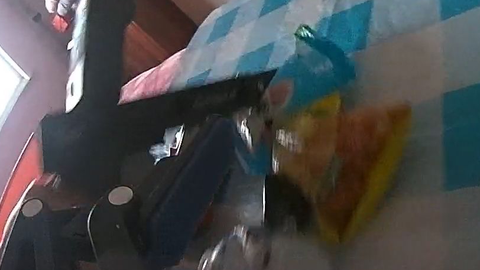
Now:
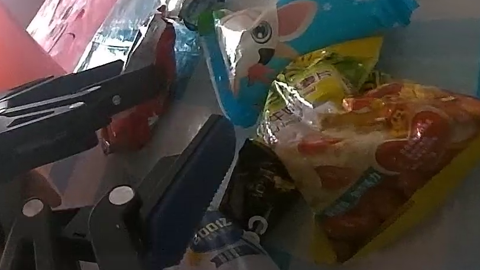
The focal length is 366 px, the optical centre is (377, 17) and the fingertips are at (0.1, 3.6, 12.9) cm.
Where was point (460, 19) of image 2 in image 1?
[424, 100]
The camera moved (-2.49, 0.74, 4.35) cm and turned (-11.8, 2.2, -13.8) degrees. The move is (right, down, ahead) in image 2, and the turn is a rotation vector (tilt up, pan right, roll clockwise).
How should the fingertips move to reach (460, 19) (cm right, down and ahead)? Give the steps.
Same point in image 1: (424, 100)
Lens distortion: small
Corrected for the turn = (424, 100) rotated by (11.8, -2.2, 13.8) degrees = (397, 31)
Disparity in x = 397 - 460 = -63 px
Pixels from centre = 397 - 377 = 20 px
Depth = (focal length * move right - pixels from centre * move ahead) / disparity = (366 * (-2.49) - 20 * 4.35) / (-63) = (-911.34 - 87) / (-63) = -998.34 / (-63) = 15.8 cm
Right of the camera = (x - centre x) * depth / focal length = (460 - 377) * 15.8 / 366 = 3.6 cm
Down from the camera = (y - centre y) * depth / focal length = (19 - 17) * 15.8 / 366 = 0.1 cm
Offset = (right, down, depth) - fingertips = (3.6, 0.1, 15.8) - (0.1, 3.6, 12.9) = (3.5, -3.5, 2.9) cm
Between the fingers? no
